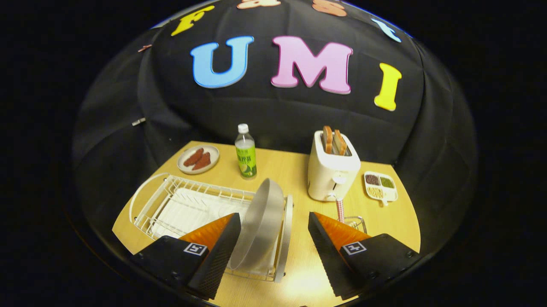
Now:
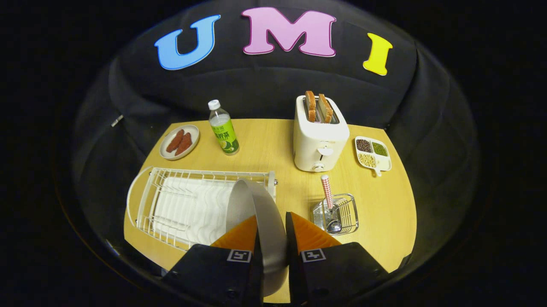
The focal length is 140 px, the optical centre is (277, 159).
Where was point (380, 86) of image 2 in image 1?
[389, 123]
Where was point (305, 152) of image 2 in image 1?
[320, 181]
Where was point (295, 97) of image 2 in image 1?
[313, 132]
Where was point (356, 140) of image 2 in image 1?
[365, 175]
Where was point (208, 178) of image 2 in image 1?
[225, 195]
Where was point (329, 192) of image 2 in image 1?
[342, 213]
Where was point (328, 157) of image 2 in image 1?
[341, 187]
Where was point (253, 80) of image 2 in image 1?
[276, 113]
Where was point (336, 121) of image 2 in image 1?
[349, 154]
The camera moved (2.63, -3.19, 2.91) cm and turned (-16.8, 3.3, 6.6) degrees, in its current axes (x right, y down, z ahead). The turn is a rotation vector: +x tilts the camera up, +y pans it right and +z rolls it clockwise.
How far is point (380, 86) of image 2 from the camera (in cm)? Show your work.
In image 1: (389, 123)
Lens distortion: too large to triangulate
Depth: about 45.6 cm
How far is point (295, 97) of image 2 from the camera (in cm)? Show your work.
In image 1: (313, 132)
Lens distortion: too large to triangulate
Depth: about 54.9 cm
